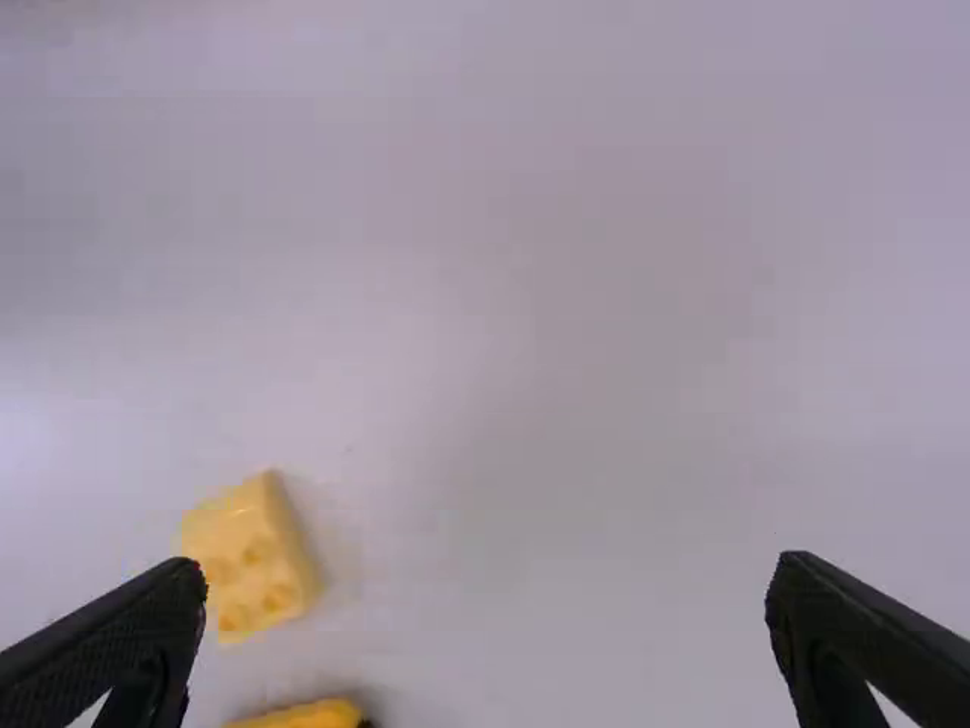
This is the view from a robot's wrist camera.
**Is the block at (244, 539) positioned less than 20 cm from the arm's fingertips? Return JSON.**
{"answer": true}

